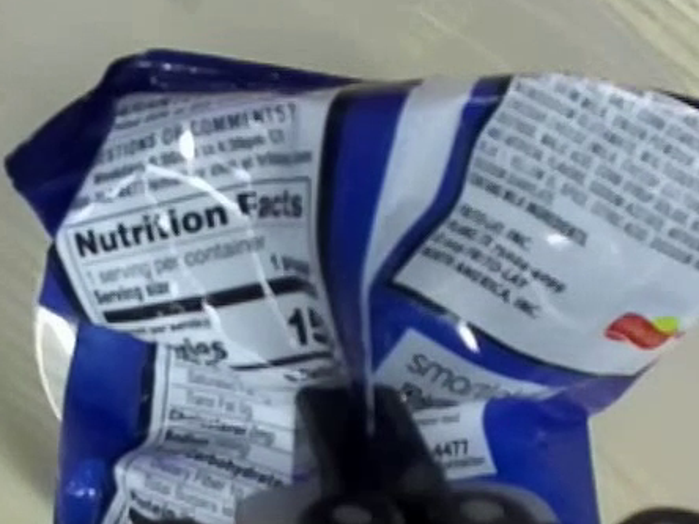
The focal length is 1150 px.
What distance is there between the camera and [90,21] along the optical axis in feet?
0.765

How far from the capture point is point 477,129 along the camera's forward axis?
0.507 feet

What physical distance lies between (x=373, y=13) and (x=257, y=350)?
0.277 ft

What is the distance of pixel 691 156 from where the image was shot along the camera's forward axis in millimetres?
155

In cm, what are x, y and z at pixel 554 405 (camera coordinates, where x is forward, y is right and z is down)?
(17.0, 2.8, 2.1)

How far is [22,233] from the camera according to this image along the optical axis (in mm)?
282

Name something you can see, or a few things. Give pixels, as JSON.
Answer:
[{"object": "blue-and-white snack bag", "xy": [321, 276]}]

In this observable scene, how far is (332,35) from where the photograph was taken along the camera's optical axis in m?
0.233

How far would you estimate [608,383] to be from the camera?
0.552 feet

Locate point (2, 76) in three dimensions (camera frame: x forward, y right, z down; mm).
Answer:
(251, -77, -42)

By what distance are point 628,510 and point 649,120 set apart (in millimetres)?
115

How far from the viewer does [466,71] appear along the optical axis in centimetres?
23.1

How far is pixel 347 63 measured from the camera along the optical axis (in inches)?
9.46
